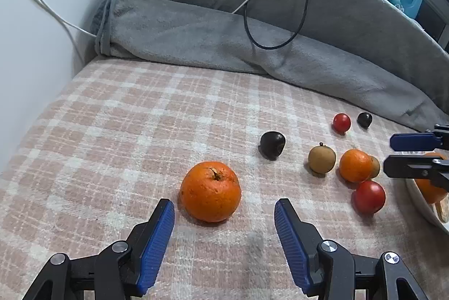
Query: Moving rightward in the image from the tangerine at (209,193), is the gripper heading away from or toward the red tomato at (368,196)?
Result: toward
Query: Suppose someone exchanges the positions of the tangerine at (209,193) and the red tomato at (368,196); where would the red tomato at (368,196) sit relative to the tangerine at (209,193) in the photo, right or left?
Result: left
